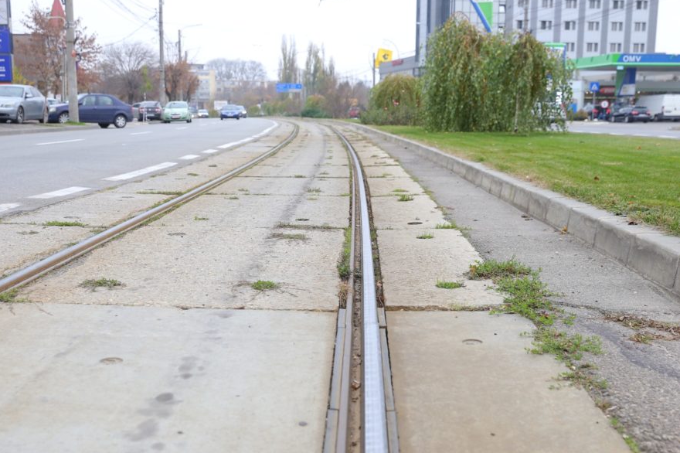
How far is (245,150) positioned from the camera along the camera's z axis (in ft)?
60.1

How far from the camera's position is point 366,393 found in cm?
284

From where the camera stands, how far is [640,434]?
266 cm

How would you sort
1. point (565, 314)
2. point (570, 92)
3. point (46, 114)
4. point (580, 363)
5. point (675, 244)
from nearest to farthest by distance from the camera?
point (580, 363) < point (565, 314) < point (675, 244) < point (570, 92) < point (46, 114)

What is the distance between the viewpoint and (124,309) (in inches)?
156

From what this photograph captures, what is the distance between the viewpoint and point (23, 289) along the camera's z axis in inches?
169

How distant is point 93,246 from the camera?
5584mm

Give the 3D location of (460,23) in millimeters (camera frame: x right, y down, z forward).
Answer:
(4048, -6841, 24480)

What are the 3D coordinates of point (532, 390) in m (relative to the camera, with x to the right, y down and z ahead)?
(0.81, 0.69, 3.04)

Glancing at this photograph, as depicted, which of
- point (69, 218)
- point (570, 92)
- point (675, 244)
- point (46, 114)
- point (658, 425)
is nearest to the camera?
point (658, 425)

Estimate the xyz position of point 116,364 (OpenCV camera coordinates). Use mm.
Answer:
(-988, 609, 3147)

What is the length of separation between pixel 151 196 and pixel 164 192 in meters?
0.44

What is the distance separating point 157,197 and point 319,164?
618 cm

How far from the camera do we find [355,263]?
534 cm

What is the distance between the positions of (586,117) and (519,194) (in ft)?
189

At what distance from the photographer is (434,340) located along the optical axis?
3685 millimetres

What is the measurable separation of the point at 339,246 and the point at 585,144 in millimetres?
12513

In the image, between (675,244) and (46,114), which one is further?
(46,114)

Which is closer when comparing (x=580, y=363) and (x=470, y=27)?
(x=580, y=363)

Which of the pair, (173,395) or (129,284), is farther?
(129,284)

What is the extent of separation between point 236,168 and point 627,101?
6416cm

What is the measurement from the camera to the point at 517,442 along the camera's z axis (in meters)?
2.59

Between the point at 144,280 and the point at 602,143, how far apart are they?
1516 centimetres
